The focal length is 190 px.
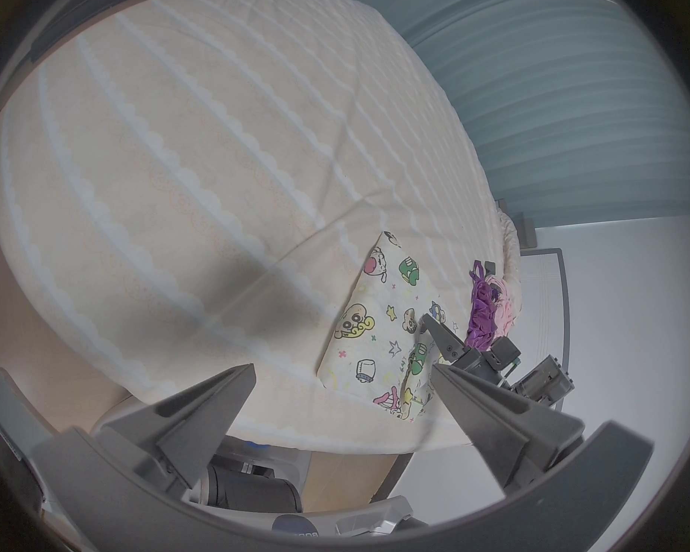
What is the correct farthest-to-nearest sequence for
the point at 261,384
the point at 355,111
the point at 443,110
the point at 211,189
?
the point at 443,110 > the point at 355,111 > the point at 261,384 > the point at 211,189

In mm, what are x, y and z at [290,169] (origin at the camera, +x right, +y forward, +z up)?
(-61, 197, 121)

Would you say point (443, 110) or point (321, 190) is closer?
point (321, 190)

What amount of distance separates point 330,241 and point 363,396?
18.9cm

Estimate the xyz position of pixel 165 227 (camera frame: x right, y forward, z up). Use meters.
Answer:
(-0.150, 0.122, 0.041)

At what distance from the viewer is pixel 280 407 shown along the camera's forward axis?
0.579 ft

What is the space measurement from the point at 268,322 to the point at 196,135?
200 mm

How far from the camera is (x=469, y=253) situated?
0.56 m

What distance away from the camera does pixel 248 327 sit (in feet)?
0.54

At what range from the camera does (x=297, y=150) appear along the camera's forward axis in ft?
0.67

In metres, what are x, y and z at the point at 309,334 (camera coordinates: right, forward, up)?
(-0.039, 0.203, -0.063)

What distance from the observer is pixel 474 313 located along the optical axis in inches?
22.01

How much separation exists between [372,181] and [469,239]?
1.548 ft

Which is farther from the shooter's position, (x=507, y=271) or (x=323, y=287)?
(x=507, y=271)

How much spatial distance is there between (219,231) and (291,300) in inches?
3.77

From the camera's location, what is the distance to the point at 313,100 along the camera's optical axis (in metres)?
0.22

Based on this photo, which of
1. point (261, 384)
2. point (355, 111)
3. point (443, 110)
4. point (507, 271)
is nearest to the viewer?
point (261, 384)

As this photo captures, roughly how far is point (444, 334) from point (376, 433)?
20.3cm

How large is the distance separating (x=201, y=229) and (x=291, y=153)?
0.13m

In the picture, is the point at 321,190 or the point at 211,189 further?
the point at 321,190

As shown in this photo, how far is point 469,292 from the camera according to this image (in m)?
0.54

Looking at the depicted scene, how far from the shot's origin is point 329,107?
23.4 centimetres

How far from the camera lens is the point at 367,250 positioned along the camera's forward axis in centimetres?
26.5
